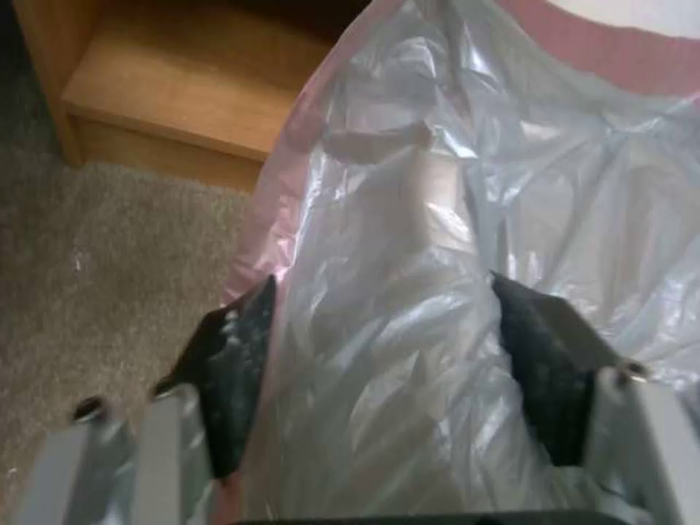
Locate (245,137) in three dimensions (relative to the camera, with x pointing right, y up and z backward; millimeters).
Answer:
(-117, 108, -392)

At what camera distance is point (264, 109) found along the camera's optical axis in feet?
1.37

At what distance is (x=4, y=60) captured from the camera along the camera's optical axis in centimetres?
40.0

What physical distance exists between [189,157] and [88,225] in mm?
117

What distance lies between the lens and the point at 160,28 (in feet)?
1.36

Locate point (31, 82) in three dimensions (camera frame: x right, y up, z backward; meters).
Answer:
(-0.370, 0.160, -0.402)

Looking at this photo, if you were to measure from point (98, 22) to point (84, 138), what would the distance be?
9.5 cm

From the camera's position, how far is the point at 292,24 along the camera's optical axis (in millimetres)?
500

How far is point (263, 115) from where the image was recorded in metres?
0.41

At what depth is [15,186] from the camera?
0.36 meters

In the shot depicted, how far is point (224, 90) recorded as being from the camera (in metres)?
0.41

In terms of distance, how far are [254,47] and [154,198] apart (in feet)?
0.63

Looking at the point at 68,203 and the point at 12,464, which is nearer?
the point at 12,464

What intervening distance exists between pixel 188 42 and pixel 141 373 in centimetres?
29.3

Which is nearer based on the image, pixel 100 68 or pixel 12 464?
pixel 12 464

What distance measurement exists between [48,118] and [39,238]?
119mm

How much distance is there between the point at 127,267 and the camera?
14.46 inches

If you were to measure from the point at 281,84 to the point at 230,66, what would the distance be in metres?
0.06

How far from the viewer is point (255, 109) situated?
1.362 feet

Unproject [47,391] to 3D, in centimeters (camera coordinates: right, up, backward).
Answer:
(-26.6, -8.2, -30.3)
